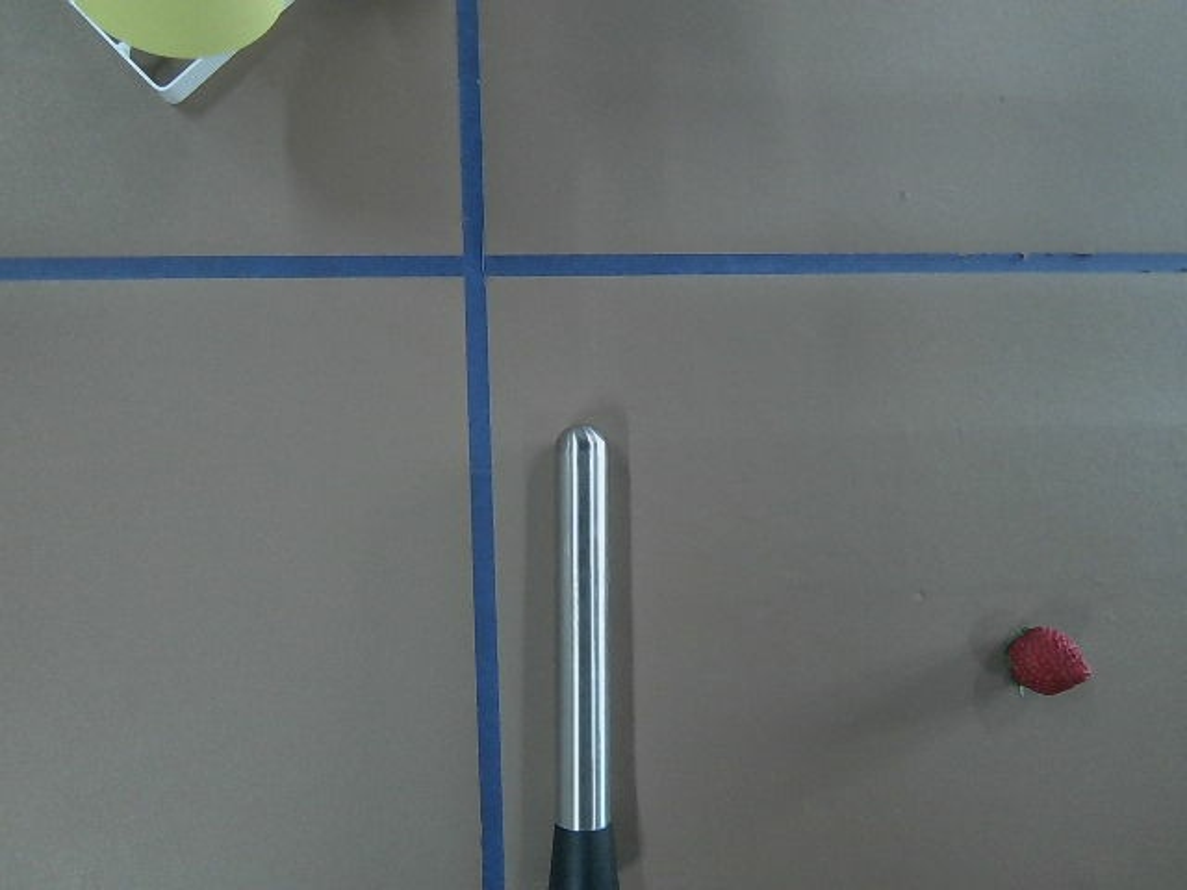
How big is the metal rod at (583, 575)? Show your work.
Physical size ≈ 17.2 cm
Endpoints: (583, 427), (583, 829)
Size in the image = 829 - 427 = 402 px
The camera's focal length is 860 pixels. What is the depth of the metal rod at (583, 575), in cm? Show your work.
Distance = focal length · physical size / size in the image = 860 · 17.2 / 402 = 36.8 cm
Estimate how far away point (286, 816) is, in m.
0.37
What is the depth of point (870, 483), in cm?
40.7
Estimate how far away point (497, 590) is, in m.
0.39
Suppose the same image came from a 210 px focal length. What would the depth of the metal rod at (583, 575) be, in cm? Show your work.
Distance = focal length · physical size / size in the image = 210 · 17.2 / 402 = 9.0 cm
